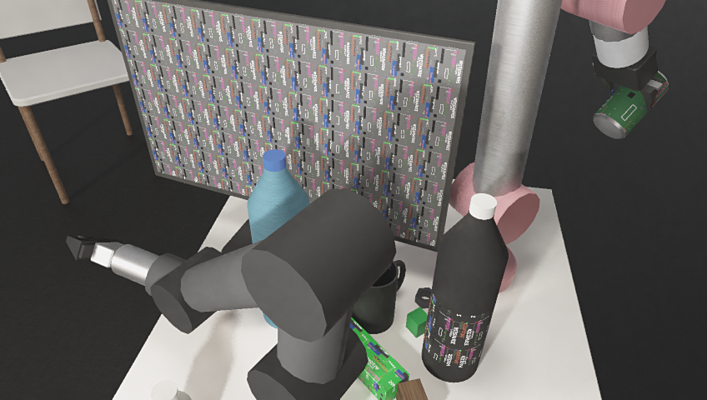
From the lens, the point at <384, 36> is about 66.6cm away.
From the bottle at <464, 292> to the nut at <420, 295> it is 24.9cm.
The distance between the lens and the monitor at <298, 105> is 78.1cm.
Comparing the bottle at <464, 292> and the point at <576, 146>, the smaller distance from the camera belongs to the bottle at <464, 292>.
Looking at the point at <408, 171> and the point at <528, 236>, the camera sits closer to the point at <408, 171>.
From the lens, the can at <624, 110> is about 89.0cm away.
Measured from the camera, the nut at <420, 295> is 88.5cm away.
The point at <601, 20> is at a depth of 71.0cm.
